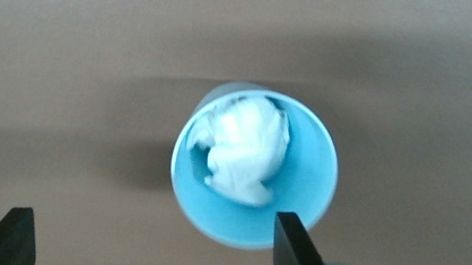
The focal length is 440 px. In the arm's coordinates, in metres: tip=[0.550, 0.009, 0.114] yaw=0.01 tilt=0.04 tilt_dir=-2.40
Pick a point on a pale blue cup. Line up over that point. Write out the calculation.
Pale blue cup: at (303, 186)
Where the gripper would land: (172, 145)
Offset right in the image ≈ 0.072 m
Offset up in the image ≈ -0.009 m
Image right, in the arm's axes = (cos(yaw), sin(yaw)) = (cos(0.01), sin(0.01)) = (1.000, 0.010)
Image up, in the arm's axes = (-sin(yaw), cos(yaw)) = (-0.010, 1.000)
Move = offset right × image right + offset up × image up = 0.072 × (1.000, 0.010) + (-0.009) × (-0.010, 1.000) = (0.072, -0.008) m
Goal = tip + move = (0.550, 0.009) + (0.072, -0.008) = (0.622, 0.001) m
Distance to move = √(0.072² + (-0.008)²) = 0.072 m
Already lined up (within 0.02 m)? 0.072 ≥ 0.02, so no
